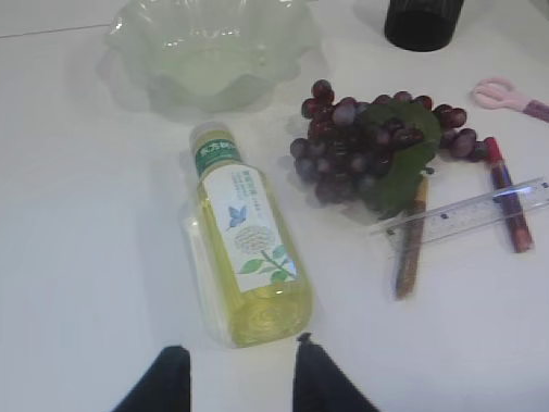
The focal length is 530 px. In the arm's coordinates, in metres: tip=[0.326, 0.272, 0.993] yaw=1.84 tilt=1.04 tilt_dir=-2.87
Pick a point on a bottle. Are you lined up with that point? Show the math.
Bottle: pixel (259, 271)
Where the gripper would land if lowered straight down: below the image
Error right in the image ≈ 0.014 m
Error up in the image ≈ 0.158 m
Image right, in the arm's axes = (cos(yaw), sin(yaw)) = (cos(1.84), sin(1.84)) = (-0.266, 0.964)
Image up, in the arm's axes = (-sin(yaw), cos(yaw)) = (-0.964, -0.266)
Move = error right * image right + error up * image up = 0.014 * (-0.266, 0.964) + 0.158 * (-0.964, -0.266) = (-0.156, -0.029) m
Goal = tip + move = (0.326, 0.272) + (-0.156, -0.029) = (0.170, 0.243) m
Distance to move = sqrt((-0.156)^2 + (-0.029)^2) = 0.159 m
Lined up (within 0.02 m)? 0.159 >= 0.02, so no
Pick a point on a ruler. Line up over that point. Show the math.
Ruler: pixel (482, 211)
Where the gripper would land if lowered straight down: below the image
Error right in the image ≈ 0.210 m
Error up in the image ≈ 0.264 m
Image right, in the arm's axes = (cos(yaw), sin(yaw)) = (cos(1.84), sin(1.84)) = (-0.266, 0.964)
Image up, in the arm's axes = (-sin(yaw), cos(yaw)) = (-0.964, -0.266)
Move = error right * image right + error up * image up = 0.210 * (-0.266, 0.964) + 0.264 * (-0.964, -0.266) = (-0.310, 0.132) m
Goal = tip + move = (0.326, 0.272) + (-0.310, 0.132) = (0.016, 0.404) m
Distance to move = sqrt((-0.310)^2 + 0.132^2) = 0.337 m
Already lined up (within 0.02 m)? 0.337 >= 0.02, so no
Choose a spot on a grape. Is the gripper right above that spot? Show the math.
Grape: pixel (300, 146)
Where the gripper would land if lowered straight down: below the image
Error right in the image ≈ 0.055 m
Error up in the image ≈ 0.315 m
Image right, in the arm's axes = (cos(yaw), sin(yaw)) = (cos(1.84), sin(1.84)) = (-0.266, 0.964)
Image up, in the arm's axes = (-sin(yaw), cos(yaw)) = (-0.964, -0.266)
Move = error right * image right + error up * image up = 0.055 * (-0.266, 0.964) + 0.315 * (-0.964, -0.266) = (-0.318, -0.031) m
Goal = tip + move = (0.326, 0.272) + (-0.318, -0.031) = (0.008, 0.241) m
Distance to move = sqrt((-0.318)^2 + (-0.031)^2) = 0.320 m
Lined up (within 0.02 m)? 0.320 >= 0.02, so no
